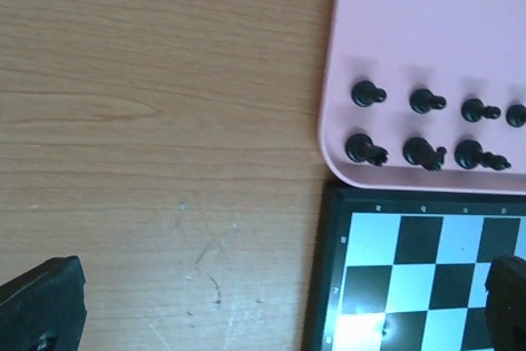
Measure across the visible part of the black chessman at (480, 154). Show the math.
Real size ≈ 3.0 cm
Edges: (455, 153), (502, 156)
Size in pixels = sqrt((502 - 455)^2 + (156 - 153)^2) = 47 px
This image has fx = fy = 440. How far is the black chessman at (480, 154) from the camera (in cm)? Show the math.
Depth = focal length * real size / size in pixels = 440 * 3.0 / 47 = 28.1 cm
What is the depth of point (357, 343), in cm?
26.8
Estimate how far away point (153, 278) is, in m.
0.24
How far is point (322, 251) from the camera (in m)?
0.26
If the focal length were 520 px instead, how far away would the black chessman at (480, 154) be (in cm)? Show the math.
Depth = focal length * real size / size in pixels = 520 * 3.0 / 47 = 33.2 cm
